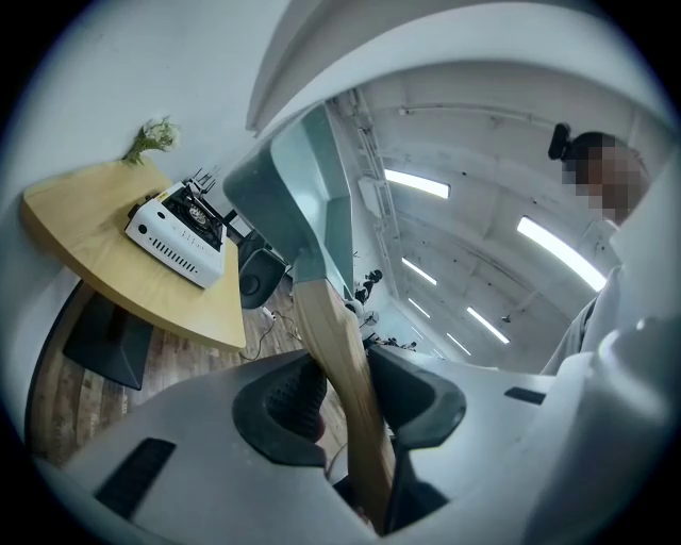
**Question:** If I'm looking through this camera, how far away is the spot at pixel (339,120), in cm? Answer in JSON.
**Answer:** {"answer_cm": 246.4}

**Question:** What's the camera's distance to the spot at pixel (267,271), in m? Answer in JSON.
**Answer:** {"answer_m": 1.034}

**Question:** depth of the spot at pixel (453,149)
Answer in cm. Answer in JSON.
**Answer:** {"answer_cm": 155.5}

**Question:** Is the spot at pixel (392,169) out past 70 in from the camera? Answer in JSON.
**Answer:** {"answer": true}

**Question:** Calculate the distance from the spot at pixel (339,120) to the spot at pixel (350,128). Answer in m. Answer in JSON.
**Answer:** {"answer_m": 0.262}

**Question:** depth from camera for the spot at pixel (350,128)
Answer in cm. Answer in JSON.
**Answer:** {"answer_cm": 253.2}

